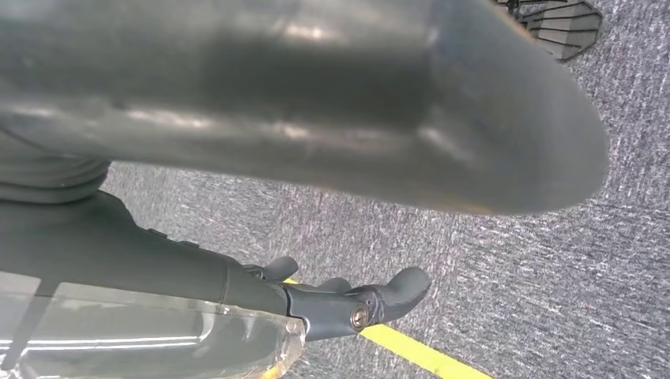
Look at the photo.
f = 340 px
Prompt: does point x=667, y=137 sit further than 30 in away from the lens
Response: No

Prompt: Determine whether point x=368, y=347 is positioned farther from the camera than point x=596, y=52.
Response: Yes

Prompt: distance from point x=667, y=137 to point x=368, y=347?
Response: 17.9 in

